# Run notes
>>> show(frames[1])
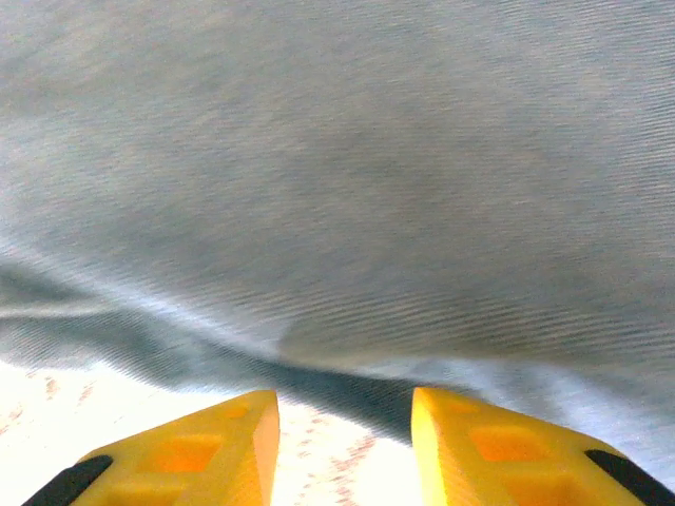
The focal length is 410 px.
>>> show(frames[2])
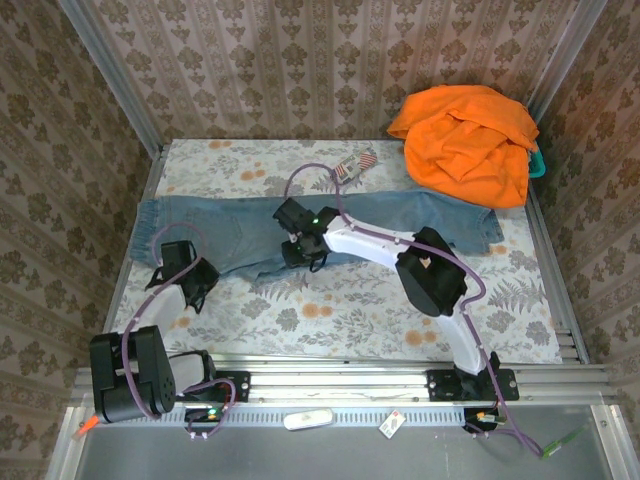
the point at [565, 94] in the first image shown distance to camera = 4.5 inches.
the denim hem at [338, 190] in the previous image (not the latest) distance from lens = 5.0 inches.
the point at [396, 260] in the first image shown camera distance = 5.0 inches.
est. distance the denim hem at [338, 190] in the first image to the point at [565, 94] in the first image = 2.8 inches.
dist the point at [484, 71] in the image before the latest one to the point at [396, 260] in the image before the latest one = 2.4 inches.
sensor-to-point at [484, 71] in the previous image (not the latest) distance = 4.6 inches.
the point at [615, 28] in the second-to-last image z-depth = 4.3 inches.
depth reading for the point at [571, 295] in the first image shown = 4.7 inches.
